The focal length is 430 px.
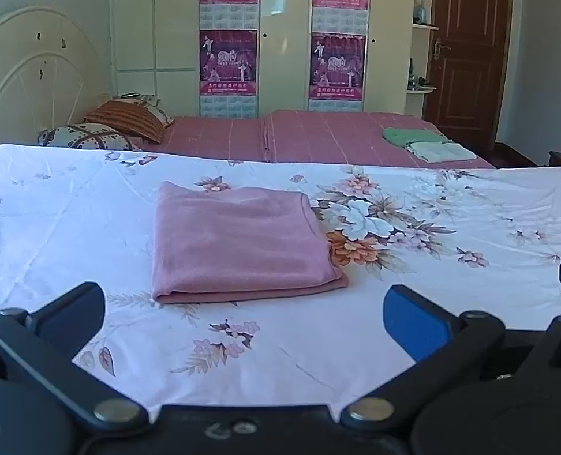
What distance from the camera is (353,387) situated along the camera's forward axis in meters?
0.413

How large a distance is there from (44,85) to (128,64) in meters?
1.176

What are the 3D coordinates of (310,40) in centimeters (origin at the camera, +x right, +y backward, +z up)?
(21.1, -265.9, 123.0)

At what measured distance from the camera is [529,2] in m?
2.852

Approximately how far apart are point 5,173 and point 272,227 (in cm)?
54.1

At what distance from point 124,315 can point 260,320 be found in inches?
6.28

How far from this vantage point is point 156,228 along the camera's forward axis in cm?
58.8

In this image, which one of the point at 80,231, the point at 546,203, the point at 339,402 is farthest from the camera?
the point at 546,203

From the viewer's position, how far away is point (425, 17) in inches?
115.13

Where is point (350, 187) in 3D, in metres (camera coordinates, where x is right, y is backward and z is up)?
(0.137, -0.839, 0.077)

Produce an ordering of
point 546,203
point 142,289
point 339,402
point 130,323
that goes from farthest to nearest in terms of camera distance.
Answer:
point 546,203 → point 142,289 → point 130,323 → point 339,402

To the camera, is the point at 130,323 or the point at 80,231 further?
the point at 80,231

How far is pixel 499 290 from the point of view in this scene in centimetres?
55.4

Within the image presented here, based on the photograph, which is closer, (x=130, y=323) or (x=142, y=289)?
(x=130, y=323)

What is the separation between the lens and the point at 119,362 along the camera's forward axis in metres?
0.414

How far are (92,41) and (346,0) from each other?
164.1cm

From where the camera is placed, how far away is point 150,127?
1963 mm

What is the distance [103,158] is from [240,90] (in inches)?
81.05

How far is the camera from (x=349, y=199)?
2.617ft

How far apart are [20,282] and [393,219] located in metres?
0.596

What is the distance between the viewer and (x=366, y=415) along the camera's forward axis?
6.3 centimetres

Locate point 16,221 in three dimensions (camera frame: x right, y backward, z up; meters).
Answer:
(-0.430, -0.613, 0.002)
